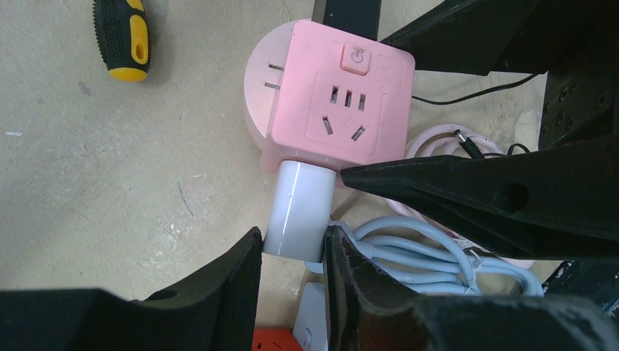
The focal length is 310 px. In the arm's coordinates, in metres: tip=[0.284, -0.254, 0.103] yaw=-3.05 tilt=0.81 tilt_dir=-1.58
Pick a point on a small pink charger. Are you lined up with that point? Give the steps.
Small pink charger: pixel (329, 80)
Spot straight below the gripper: (297, 229)
Offset right in the image ≈ 0.012 m
Offset up in the image ≈ 0.067 m
Image right, in the arm's axes = (cos(yaw), sin(yaw)) = (cos(-3.05), sin(-3.05)) = (-0.996, -0.091)
Image up, in the arm's axes = (-sin(yaw), cos(yaw)) = (0.091, -0.996)
Move = offset right * image right + offset up * image up = 0.012 * (-0.996, -0.091) + 0.067 * (0.091, -0.996) = (-0.006, -0.068) m
Target = tip + move = (0.284, -0.254) + (-0.006, -0.068) = (0.278, -0.322) m
Length of the move = sqrt((-0.006)^2 + (-0.068)^2) = 0.068 m
Lined up (within 0.02 m)? 0.068 >= 0.02, so no
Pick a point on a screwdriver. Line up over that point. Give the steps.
Screwdriver: pixel (121, 27)
Spot straight below the gripper: (297, 229)
Offset right in the image ≈ -0.101 m
Offset up in the image ≈ 0.111 m
Image right, in the arm's axes = (cos(yaw), sin(yaw)) = (cos(-3.05), sin(-3.05)) = (-0.996, -0.091)
Image up, in the arm's axes = (-sin(yaw), cos(yaw)) = (0.091, -0.996)
Move = offset right * image right + offset up * image up = -0.101 * (-0.996, -0.091) + 0.111 * (0.091, -0.996) = (0.111, -0.101) m
Target = tip + move = (0.284, -0.254) + (0.111, -0.101) = (0.395, -0.355) m
Length of the move = sqrt(0.111^2 + (-0.101)^2) = 0.150 m
Lined up before the move (within 0.02 m)? 0.150 >= 0.02, so no
